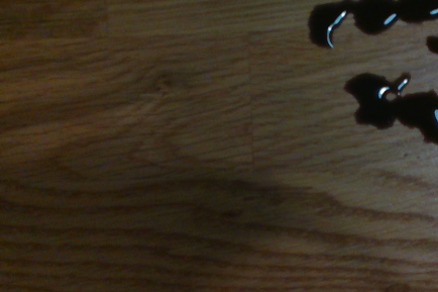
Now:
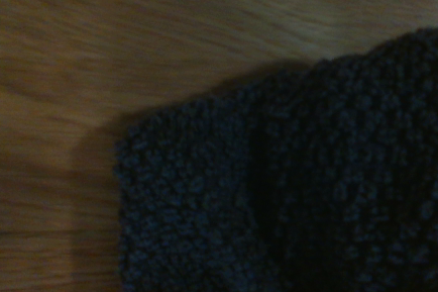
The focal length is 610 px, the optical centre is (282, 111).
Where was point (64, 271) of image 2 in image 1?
out of view
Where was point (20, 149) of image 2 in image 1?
out of view
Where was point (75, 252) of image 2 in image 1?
out of view
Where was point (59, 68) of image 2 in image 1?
out of view
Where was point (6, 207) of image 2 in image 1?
out of view
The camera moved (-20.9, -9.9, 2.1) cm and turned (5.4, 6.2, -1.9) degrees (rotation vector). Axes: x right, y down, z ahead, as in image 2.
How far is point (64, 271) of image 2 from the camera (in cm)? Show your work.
Same point in image 1: out of view, so can't triangulate
Depth: about 16.6 cm
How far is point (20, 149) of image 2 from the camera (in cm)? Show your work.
Same point in image 1: out of view, so can't triangulate
Depth: about 16.8 cm
